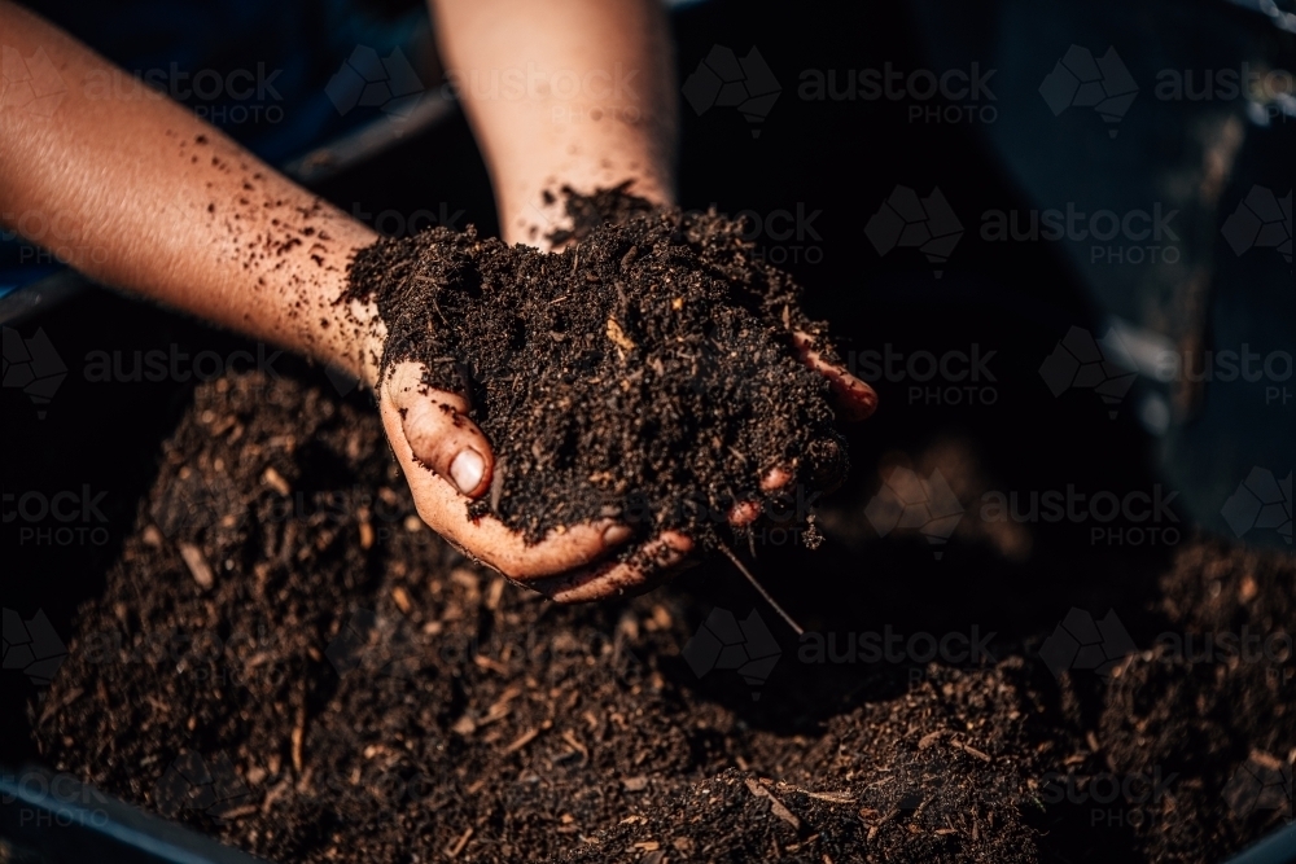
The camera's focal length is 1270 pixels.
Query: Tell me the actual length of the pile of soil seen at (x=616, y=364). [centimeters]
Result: 17.0 cm
